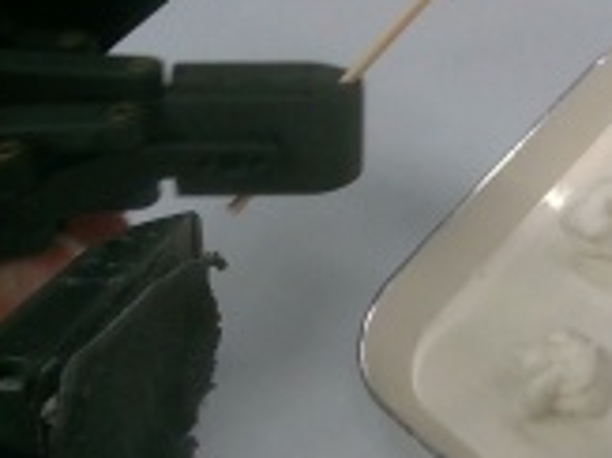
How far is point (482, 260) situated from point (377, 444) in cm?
6.2

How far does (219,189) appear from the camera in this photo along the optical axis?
16.8cm

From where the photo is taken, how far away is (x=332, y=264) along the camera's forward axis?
27.9cm

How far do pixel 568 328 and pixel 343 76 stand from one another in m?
0.10

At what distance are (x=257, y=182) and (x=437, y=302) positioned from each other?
9.0 cm

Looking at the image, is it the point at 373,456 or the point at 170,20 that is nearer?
the point at 373,456

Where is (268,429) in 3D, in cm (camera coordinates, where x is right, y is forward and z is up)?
(-1.0, 24.8, -6.0)

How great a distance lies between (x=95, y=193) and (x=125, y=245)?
0.08 metres

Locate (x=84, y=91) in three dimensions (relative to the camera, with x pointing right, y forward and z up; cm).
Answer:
(-4.5, 17.8, 2.8)

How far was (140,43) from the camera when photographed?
1.566 feet

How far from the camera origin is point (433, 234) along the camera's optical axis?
236mm

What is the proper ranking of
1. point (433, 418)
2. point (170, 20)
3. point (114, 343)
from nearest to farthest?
point (114, 343), point (433, 418), point (170, 20)

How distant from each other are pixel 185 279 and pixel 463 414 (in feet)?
0.47

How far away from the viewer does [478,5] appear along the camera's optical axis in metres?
0.33

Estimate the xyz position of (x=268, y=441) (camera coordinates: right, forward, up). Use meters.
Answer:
(-0.010, 0.246, -0.062)

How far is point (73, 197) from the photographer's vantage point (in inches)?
6.33

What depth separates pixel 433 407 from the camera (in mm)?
220

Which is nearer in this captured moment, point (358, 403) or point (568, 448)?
point (568, 448)

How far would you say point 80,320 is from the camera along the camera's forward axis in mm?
74

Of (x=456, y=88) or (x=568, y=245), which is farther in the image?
(x=456, y=88)

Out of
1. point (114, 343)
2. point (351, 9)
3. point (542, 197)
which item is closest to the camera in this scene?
point (114, 343)

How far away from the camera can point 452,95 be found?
304 millimetres

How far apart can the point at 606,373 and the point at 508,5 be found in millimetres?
179
